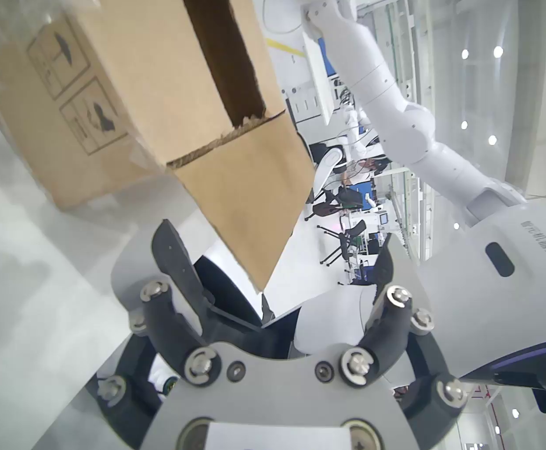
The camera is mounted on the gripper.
| depth to point x=170, y=294 | 7.9 cm |
| depth to point x=298, y=105 | 279.0 cm |
| depth to point x=106, y=148 | 14.0 cm |
| depth to point x=438, y=43 | 474.6 cm |
| depth to point x=363, y=349 | 6.4 cm |
| depth to point x=468, y=23 | 420.8 cm |
